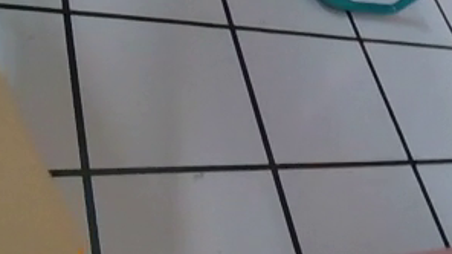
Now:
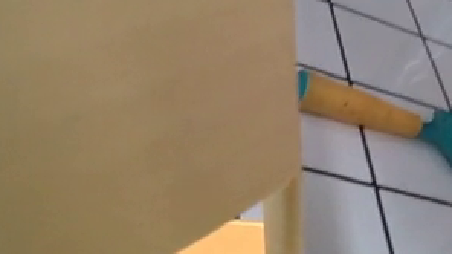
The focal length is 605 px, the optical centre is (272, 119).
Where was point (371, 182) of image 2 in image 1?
[227, 24]
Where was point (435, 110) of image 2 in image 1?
out of view
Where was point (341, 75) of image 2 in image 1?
out of view
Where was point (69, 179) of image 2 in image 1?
out of view
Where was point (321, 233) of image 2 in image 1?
[172, 83]
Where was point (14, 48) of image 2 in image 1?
out of view
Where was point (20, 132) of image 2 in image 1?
out of view
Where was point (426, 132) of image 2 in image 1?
out of view
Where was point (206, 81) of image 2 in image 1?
out of view
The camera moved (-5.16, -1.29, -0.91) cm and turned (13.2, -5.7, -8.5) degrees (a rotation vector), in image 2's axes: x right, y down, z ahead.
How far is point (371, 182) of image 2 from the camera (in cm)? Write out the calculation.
Match in image 1: (227, 24)
Lens distortion: small
Corrected for the turn = (227, 24) rotated by (-13.2, 5.7, 8.5) degrees = (292, 163)
Parallax in x = 292 − 371 = -79 px
Pixels from centre = 292 − 272 = 20 px
Depth = (focal length × move right − pixels from centre × move ahead) ÷ parallax = (605 × (-5.16) − 20 × (-0.91)) ÷ (-79) = (-3121.8 − (-18.2)) ÷ (-79) = -3103.6 ÷ (-79) = 39.3 cm
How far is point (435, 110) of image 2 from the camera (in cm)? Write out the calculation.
Match in image 1: out of view, so can't triangulate
Depth ≈ 47.1 cm
